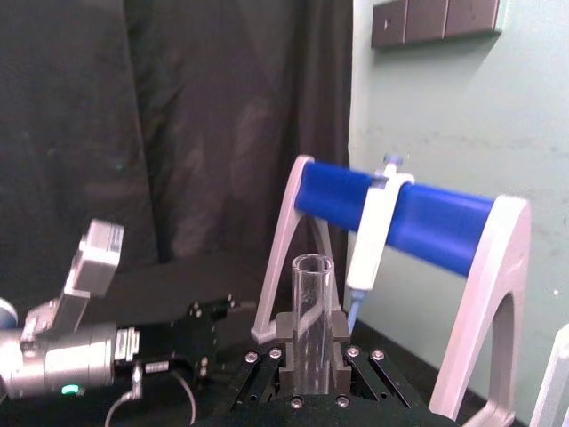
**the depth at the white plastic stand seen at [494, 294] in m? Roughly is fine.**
0.28 m

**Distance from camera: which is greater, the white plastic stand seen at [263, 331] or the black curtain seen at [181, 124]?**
the black curtain

